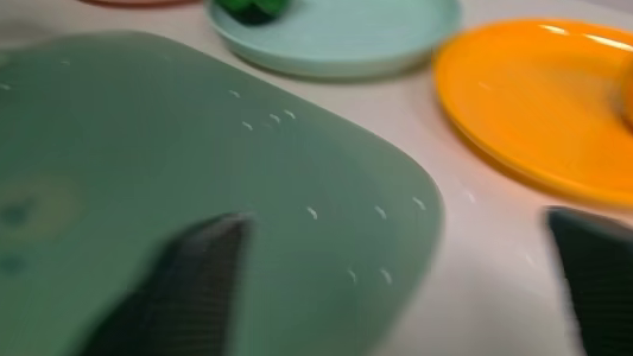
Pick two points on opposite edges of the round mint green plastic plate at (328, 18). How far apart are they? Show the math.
True span ≈ 18.4 cm
Endpoints: (210, 18), (460, 18)
Span in pixels = 460 - 210 = 250 px
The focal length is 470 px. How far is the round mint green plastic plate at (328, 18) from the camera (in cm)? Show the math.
Depth = focal length * true span / span in pixels = 470 * 18.4 / 250 = 34.6 cm
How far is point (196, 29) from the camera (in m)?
0.361
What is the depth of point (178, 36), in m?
0.352
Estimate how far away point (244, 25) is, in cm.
36.2
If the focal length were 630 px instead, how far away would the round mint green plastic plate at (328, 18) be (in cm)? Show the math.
Depth = focal length * true span / span in pixels = 630 * 18.4 / 250 = 46.4 cm
